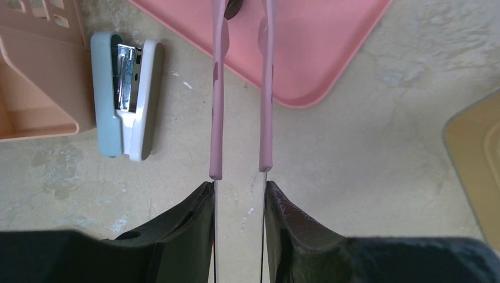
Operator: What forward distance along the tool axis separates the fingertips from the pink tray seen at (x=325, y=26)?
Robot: 14.8 centimetres
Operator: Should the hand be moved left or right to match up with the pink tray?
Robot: Right
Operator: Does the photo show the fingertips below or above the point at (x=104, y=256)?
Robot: Above
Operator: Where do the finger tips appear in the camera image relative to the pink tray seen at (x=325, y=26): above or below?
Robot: Below
